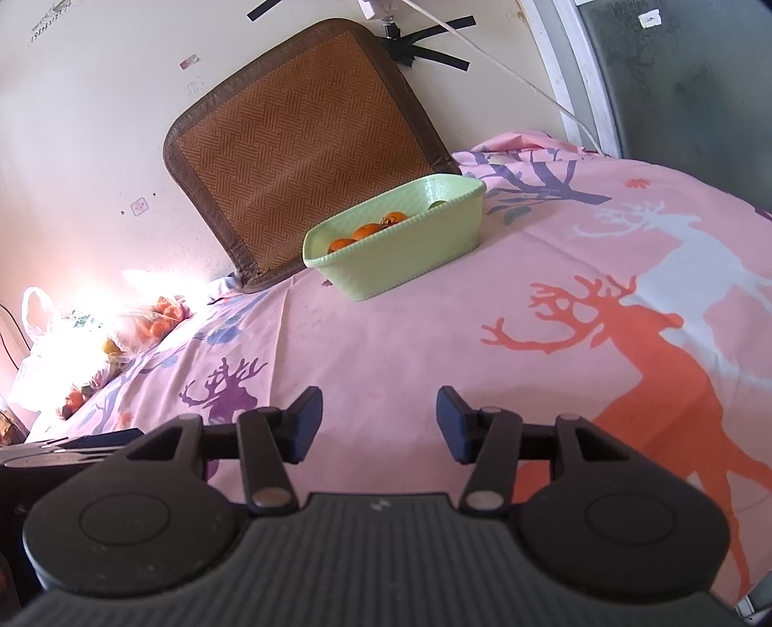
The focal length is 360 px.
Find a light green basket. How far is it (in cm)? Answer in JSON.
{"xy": [414, 247], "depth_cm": 29.0}
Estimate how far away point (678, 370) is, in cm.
12.8
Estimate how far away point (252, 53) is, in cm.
43.3
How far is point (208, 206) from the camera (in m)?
0.53
